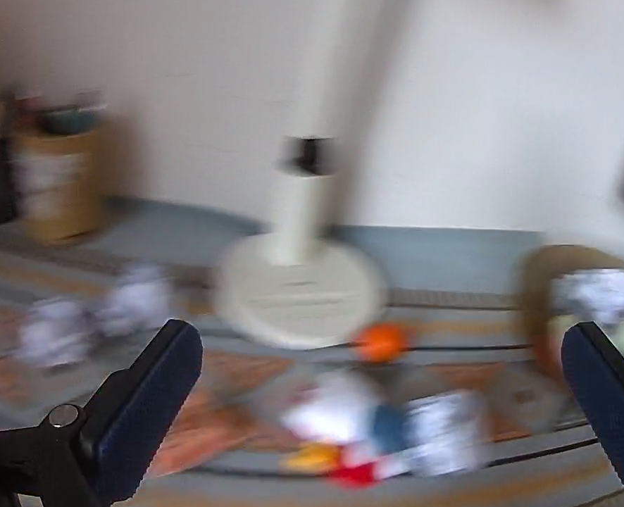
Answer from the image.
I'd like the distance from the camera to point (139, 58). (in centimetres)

Approximately 39.2 cm

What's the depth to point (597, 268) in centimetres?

Approximately 44.4 cm

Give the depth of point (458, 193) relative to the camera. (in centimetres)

Approximately 49.4 cm

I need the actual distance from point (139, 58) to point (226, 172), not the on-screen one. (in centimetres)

Approximately 15.9 cm

